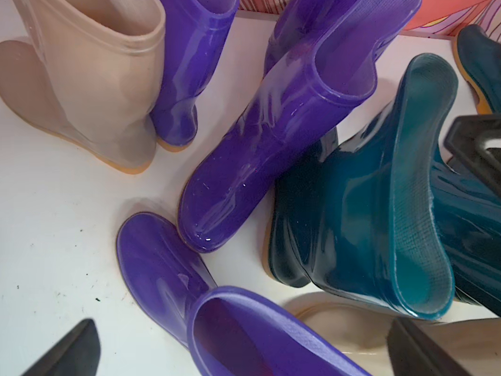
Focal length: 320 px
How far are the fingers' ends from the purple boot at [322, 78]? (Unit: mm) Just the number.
186
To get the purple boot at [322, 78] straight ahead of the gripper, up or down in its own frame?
up
